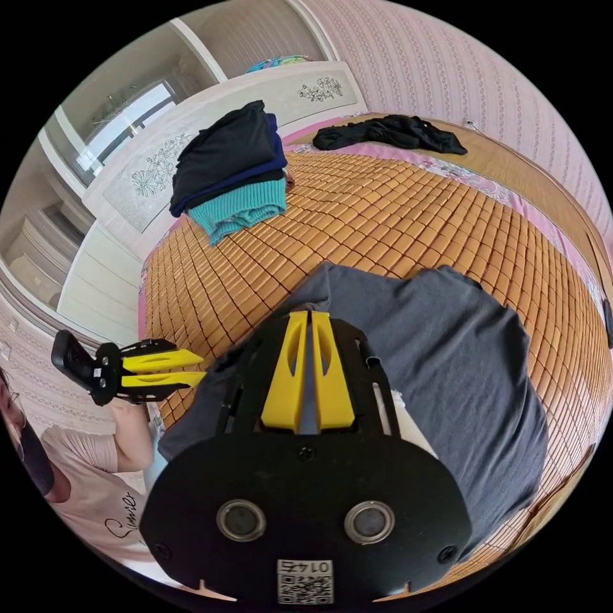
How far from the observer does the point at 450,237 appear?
0.682 ft

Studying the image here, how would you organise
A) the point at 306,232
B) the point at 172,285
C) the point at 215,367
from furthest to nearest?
the point at 172,285 > the point at 306,232 > the point at 215,367

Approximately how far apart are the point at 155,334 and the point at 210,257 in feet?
0.75

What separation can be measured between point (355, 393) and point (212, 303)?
304mm

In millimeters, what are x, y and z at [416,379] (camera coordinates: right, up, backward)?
(114, -69, -160)

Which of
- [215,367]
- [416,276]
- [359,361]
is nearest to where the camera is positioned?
[359,361]

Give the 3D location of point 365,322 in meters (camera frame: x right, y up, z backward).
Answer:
(0.067, -0.010, -0.201)

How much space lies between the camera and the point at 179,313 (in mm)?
328

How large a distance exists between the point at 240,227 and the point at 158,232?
2.103ft

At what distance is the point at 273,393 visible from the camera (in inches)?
2.64

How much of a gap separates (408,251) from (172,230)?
919mm

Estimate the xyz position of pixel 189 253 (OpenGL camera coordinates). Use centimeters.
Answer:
(-33.7, 17.3, -43.2)

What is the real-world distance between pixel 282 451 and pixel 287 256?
0.28 metres

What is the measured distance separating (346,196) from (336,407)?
0.37 m

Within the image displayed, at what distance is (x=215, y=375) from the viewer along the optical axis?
22.7cm

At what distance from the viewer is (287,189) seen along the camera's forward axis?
0.38m

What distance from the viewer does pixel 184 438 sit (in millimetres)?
205

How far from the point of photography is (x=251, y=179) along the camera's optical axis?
0.984ft

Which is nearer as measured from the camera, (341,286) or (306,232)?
(341,286)

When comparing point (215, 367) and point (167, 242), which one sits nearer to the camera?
point (215, 367)

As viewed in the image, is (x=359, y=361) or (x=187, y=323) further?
(x=187, y=323)

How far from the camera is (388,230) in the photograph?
9.80 inches

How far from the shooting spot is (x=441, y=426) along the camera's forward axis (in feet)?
0.43
